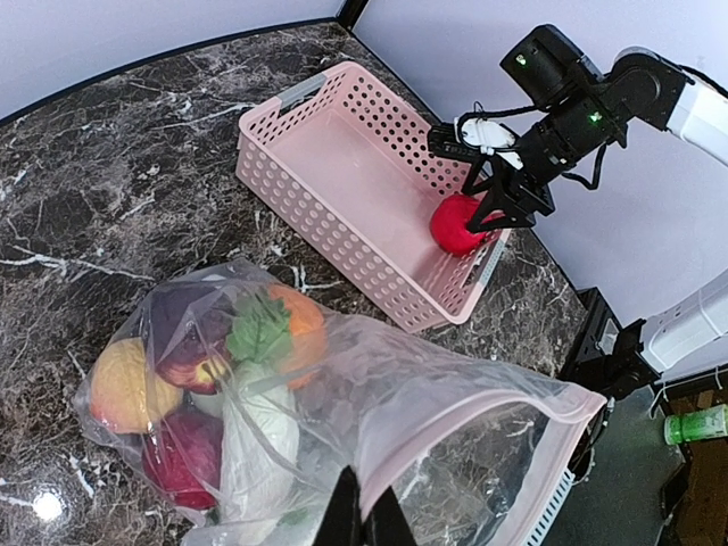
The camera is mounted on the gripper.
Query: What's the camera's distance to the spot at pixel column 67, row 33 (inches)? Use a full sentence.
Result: Relative to the camera, the spot at pixel column 67, row 33 sits at a depth of 12.2 inches.
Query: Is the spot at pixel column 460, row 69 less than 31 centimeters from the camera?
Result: No.
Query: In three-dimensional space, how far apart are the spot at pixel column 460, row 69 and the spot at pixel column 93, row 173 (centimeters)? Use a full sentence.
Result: The distance separating the spot at pixel column 460, row 69 and the spot at pixel column 93, row 173 is roughly 59.9 centimeters.
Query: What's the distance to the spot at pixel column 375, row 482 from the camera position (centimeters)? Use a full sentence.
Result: The spot at pixel column 375, row 482 is at a depth of 7.7 centimeters.
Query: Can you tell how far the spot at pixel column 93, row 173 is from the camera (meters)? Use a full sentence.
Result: Relative to the camera, the spot at pixel column 93, row 173 sits at a depth of 0.342 meters.
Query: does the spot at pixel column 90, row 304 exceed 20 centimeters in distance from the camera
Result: Yes.
